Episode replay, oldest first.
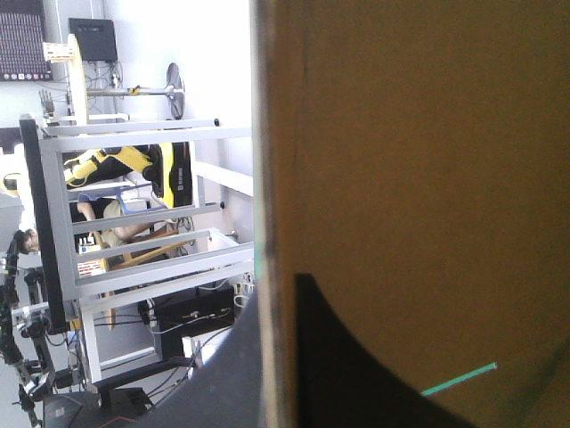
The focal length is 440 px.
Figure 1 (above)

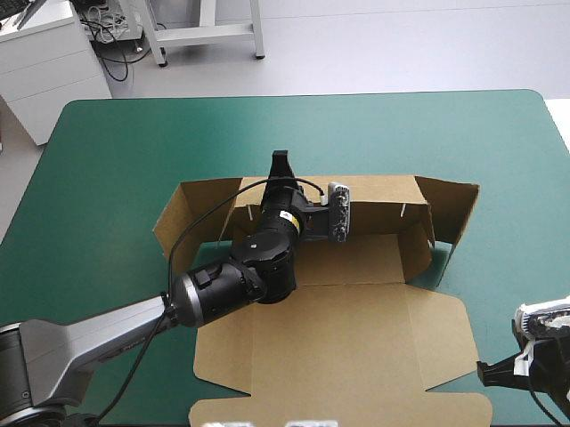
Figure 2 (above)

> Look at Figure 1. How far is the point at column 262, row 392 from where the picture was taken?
~0.07 metres
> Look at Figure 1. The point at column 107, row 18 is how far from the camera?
~5.17 metres
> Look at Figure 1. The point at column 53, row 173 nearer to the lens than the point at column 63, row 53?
yes
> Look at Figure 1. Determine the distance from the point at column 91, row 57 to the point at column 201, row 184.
~2.35 metres
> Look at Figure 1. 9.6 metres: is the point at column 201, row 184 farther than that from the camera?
no
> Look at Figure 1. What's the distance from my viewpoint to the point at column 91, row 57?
~5.03 metres
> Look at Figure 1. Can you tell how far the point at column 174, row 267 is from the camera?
~3.05 metres
